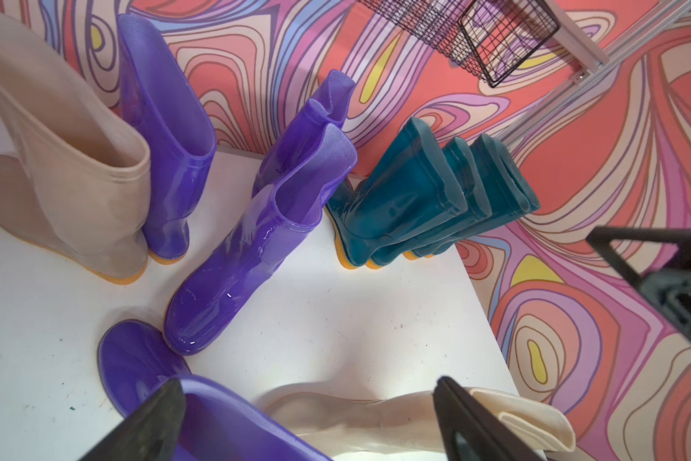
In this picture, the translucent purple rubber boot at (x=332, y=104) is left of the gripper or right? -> Right
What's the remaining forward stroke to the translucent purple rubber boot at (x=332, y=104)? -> About 34.8 cm
